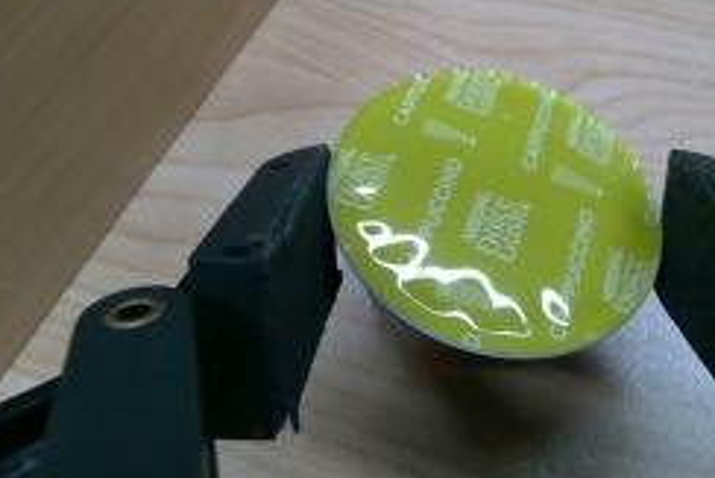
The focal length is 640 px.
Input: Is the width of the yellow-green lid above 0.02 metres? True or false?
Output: true
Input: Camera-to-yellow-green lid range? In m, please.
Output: 0.082 metres
